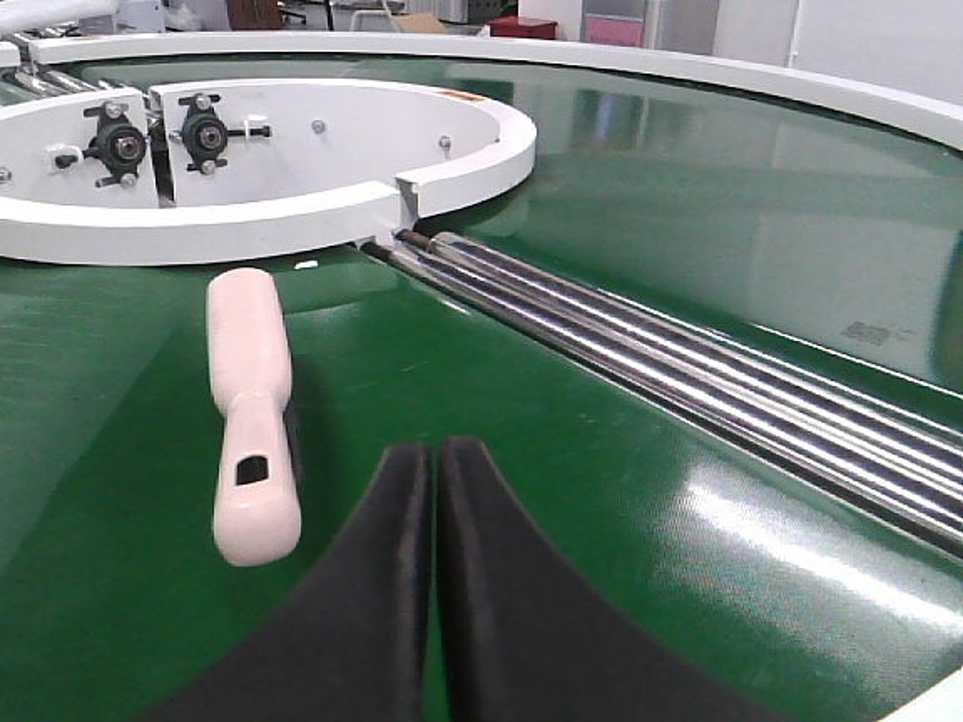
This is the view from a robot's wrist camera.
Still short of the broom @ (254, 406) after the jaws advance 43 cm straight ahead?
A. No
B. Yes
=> A
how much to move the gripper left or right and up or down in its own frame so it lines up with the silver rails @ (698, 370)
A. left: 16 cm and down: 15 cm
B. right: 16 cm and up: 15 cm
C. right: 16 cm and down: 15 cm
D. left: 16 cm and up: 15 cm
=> C
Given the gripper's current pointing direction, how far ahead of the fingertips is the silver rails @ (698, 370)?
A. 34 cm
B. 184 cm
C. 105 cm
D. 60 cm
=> A
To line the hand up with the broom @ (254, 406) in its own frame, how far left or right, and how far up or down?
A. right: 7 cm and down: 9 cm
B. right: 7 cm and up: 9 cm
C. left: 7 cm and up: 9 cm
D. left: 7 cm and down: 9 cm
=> D
